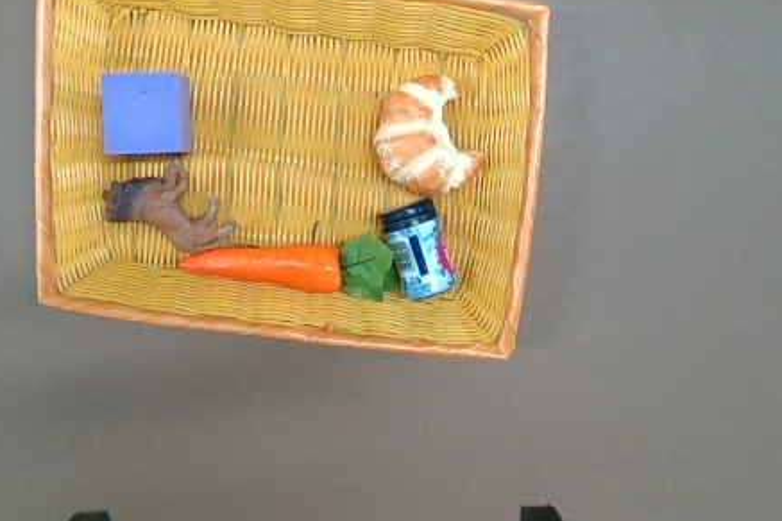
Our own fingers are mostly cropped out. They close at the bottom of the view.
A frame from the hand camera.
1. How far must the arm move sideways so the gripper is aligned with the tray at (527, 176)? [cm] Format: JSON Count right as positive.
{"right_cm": 14.5}
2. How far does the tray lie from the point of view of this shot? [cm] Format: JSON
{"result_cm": 55.9}
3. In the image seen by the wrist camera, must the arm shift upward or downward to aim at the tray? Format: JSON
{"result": "up"}
